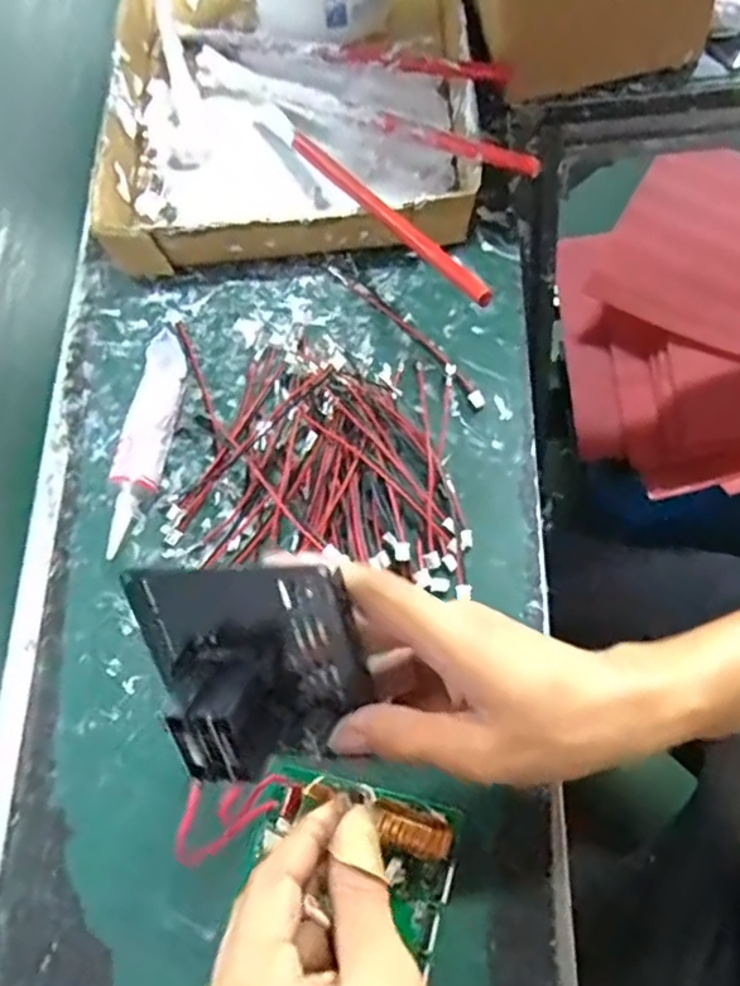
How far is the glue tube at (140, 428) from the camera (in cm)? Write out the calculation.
Edges: (175, 329), (112, 560)
Real size ≈ 13.4 cm
Size in the image = √((175 − 112)² + (560 − 329)²) = 239 px
Focal length ≈ 710 px
Depth = focal length × real size / size in the image = 710 × 13.4 / 239 = 39.8 cm
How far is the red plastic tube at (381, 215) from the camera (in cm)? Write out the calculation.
Edges: (292, 137), (489, 301)
Real size ≈ 14.8 cm
Size in the image = √((489 − 292)² + (301 − 137)²) = 256 px
Depth = focal length × real size / size in the image = 710 × 14.8 / 256 = 41.0 cm
